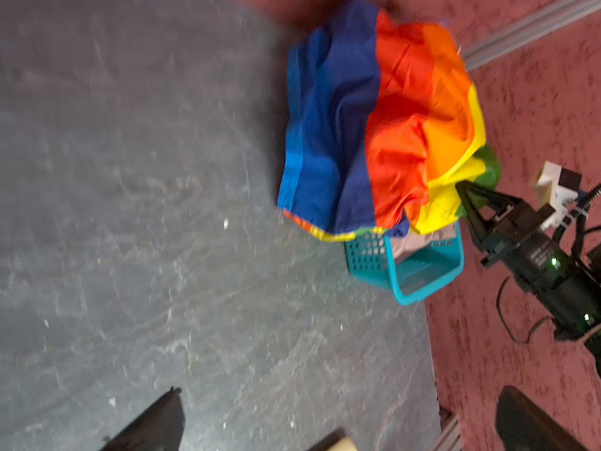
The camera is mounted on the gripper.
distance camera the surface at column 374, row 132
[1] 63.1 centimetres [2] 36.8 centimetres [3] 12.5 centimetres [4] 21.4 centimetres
[2] 36.8 centimetres

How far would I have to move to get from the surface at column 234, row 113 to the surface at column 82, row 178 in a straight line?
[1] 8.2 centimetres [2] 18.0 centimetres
[2] 18.0 centimetres

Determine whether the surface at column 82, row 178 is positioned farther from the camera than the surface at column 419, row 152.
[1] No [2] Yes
[1] No

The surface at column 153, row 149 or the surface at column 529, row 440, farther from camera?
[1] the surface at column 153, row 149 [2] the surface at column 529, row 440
[1] the surface at column 153, row 149

